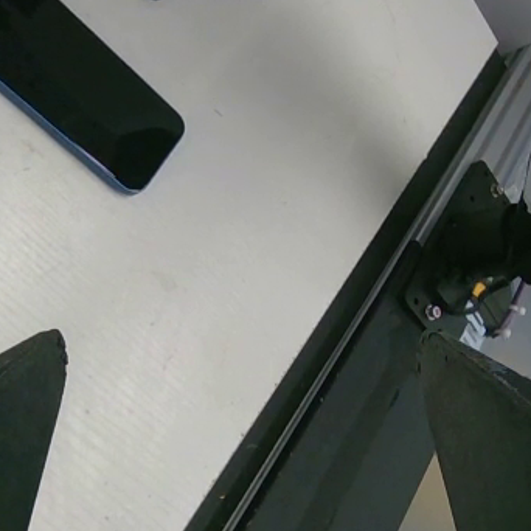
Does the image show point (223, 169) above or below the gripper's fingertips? above
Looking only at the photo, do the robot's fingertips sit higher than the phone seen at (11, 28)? no
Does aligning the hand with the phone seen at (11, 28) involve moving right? no
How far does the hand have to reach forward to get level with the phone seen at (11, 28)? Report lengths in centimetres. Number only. 25.3
